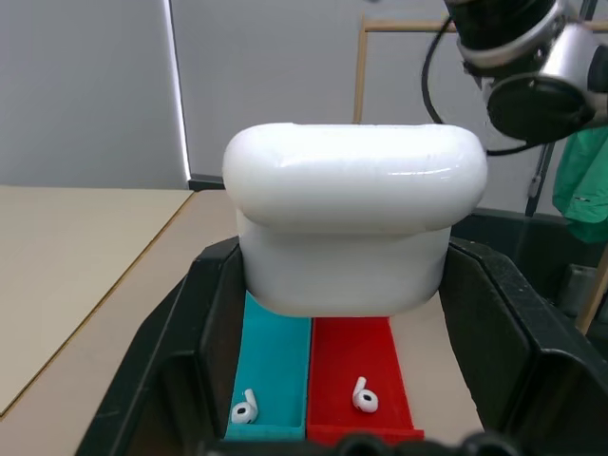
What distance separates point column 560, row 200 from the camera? 847mm.
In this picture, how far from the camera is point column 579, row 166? 808mm.
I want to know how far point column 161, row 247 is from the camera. 526mm.
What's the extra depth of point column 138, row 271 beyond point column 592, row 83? 219mm.
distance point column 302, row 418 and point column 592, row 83 295mm.
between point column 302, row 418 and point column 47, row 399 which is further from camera Point column 47, row 399.
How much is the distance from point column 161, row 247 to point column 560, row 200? 857mm.
